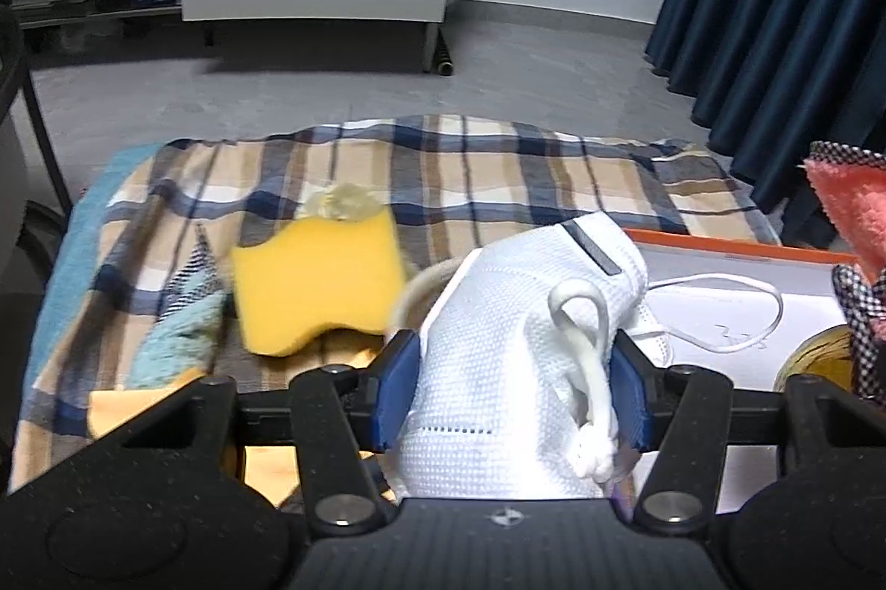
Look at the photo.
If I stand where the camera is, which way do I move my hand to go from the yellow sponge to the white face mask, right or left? right
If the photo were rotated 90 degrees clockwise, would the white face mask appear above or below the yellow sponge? below
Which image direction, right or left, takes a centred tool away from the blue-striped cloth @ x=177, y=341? right
